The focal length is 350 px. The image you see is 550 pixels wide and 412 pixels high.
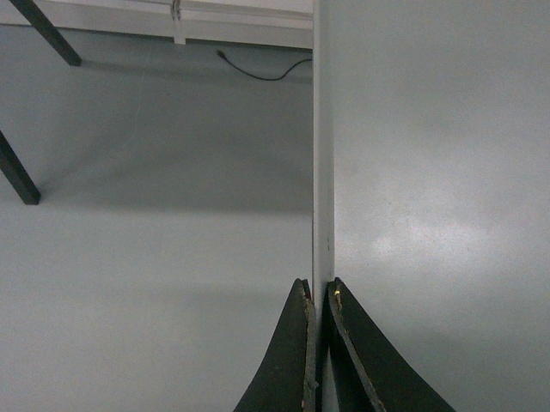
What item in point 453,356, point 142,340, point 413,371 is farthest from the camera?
point 142,340

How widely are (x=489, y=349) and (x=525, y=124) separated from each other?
0.09 metres

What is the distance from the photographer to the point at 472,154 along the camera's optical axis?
121 mm

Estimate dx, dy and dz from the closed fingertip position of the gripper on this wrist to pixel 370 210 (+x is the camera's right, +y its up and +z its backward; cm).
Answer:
(2.0, 2.3, -1.2)

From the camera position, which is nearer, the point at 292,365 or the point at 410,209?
the point at 292,365

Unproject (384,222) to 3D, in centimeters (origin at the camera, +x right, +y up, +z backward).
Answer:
(3.2, -0.3, -11.1)

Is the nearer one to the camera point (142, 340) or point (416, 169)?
point (416, 169)

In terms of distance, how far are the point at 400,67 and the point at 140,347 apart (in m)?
0.92

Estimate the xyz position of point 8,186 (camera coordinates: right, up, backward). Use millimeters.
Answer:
(-778, 71, -973)

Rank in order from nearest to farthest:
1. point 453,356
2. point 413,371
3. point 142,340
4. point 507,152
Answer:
1. point 413,371
2. point 453,356
3. point 507,152
4. point 142,340

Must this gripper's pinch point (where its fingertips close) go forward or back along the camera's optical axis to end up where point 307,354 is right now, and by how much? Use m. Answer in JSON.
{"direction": "back", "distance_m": 0.028}

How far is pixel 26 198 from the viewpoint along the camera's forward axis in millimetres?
942

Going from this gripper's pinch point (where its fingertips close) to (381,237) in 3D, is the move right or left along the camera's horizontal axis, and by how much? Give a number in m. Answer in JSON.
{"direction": "right", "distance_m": 0.022}

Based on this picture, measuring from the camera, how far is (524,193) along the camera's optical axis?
4.67 inches

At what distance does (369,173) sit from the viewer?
0.12 metres

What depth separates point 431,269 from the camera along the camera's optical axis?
0.11 meters

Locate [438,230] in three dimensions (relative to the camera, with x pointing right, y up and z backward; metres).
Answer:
(0.050, -0.006, -0.111)

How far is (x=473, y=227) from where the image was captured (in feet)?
0.37

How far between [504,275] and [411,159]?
4.7 centimetres

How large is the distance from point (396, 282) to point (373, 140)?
0.160ft

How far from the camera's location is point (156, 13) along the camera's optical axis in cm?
117.1

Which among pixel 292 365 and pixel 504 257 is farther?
pixel 504 257

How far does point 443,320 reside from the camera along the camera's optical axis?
4.09 inches

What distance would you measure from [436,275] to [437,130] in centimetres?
5.2

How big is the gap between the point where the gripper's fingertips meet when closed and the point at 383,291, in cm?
2.3

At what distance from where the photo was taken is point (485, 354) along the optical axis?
0.336 feet

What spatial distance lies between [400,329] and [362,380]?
41 millimetres
